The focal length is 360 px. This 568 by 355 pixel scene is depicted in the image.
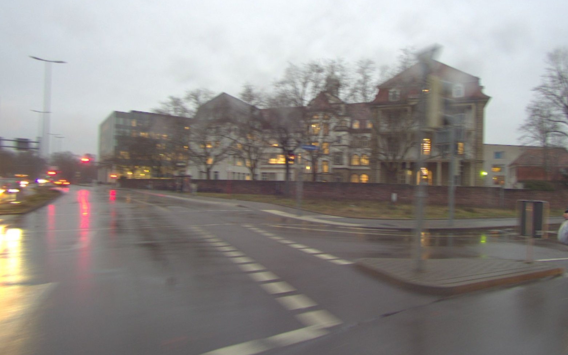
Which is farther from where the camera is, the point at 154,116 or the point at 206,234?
the point at 154,116

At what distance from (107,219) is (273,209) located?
879 cm

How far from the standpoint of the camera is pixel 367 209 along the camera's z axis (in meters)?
20.2

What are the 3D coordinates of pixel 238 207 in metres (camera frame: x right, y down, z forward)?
(-2.65, 1.67, 20.84)

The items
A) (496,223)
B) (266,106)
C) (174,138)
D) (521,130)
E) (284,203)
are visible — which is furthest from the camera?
(521,130)

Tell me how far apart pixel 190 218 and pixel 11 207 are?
996 centimetres

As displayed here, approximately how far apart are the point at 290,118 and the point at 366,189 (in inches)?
716

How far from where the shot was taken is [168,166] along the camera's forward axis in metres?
75.0

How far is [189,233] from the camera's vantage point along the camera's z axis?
1070cm

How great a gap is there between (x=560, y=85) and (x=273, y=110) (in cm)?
4477

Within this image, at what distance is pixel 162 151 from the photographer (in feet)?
217

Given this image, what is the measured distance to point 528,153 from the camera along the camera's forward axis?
78.2m

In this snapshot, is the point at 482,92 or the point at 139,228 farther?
the point at 482,92

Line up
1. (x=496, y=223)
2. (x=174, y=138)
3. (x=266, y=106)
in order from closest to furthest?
(x=496, y=223) → (x=266, y=106) → (x=174, y=138)

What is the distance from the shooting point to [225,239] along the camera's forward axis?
9637 millimetres

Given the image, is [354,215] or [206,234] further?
[354,215]

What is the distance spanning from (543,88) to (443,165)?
1775 cm

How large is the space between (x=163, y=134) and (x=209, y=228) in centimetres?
5489

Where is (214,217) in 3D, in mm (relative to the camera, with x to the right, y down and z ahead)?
(-2956, 1628, 15369)

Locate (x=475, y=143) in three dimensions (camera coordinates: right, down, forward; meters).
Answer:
(27.47, -4.70, 51.45)

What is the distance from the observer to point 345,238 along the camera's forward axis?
1074 centimetres

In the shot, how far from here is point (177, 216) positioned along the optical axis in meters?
15.3

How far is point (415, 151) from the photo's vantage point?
188ft
